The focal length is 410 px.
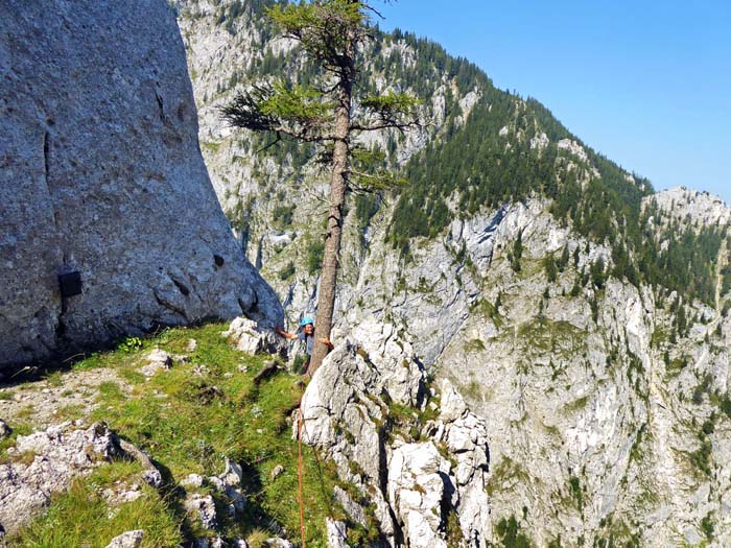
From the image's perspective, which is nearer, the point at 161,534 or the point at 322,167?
the point at 161,534

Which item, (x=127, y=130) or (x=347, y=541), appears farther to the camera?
(x=127, y=130)

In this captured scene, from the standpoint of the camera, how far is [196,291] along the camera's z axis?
16.0 meters

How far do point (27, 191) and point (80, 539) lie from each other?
980 centimetres

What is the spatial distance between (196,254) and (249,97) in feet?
21.1

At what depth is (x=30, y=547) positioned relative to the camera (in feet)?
16.5

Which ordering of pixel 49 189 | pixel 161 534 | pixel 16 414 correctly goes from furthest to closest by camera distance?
1. pixel 49 189
2. pixel 16 414
3. pixel 161 534

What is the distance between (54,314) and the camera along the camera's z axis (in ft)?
38.4

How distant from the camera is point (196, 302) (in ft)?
52.1

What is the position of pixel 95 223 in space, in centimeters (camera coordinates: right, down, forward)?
(-858, -159, 1306)

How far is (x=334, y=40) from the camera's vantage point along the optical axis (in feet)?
45.1

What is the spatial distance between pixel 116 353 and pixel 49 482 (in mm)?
7456

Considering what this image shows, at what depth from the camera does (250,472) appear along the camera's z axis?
945 centimetres

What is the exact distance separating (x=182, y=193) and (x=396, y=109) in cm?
897

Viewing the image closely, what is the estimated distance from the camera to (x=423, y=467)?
479 inches

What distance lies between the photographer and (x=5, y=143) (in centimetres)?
1067

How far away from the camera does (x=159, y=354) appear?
1246 cm

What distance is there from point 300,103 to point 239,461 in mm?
10834

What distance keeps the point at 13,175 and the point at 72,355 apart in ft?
16.8

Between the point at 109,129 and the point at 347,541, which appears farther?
the point at 109,129

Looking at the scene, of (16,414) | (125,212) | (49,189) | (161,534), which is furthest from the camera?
(125,212)

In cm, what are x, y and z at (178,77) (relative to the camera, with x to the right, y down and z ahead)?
(-783, -820, 1716)

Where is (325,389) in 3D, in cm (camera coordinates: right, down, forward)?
(-118, 340, 1207)
